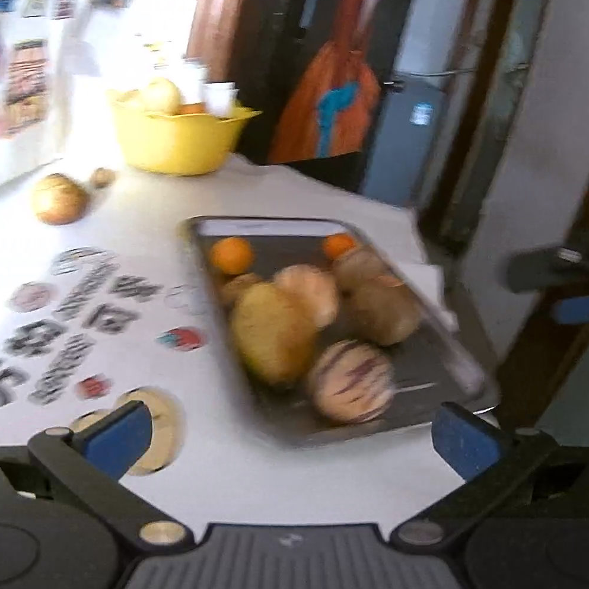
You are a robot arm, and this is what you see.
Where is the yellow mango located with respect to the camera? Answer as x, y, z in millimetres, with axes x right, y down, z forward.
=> -11, 20, 262
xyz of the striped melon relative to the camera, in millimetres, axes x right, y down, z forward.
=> 33, 46, 242
